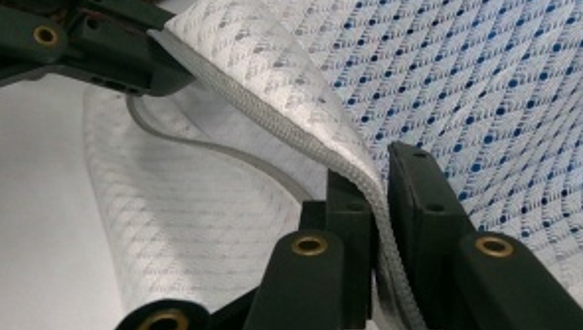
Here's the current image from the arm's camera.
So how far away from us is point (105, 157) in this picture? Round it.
approx. 19 cm
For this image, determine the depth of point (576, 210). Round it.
approx. 15 cm
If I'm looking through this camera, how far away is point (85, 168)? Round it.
approx. 19 cm
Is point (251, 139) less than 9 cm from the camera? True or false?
false
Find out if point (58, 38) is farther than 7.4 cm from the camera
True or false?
true
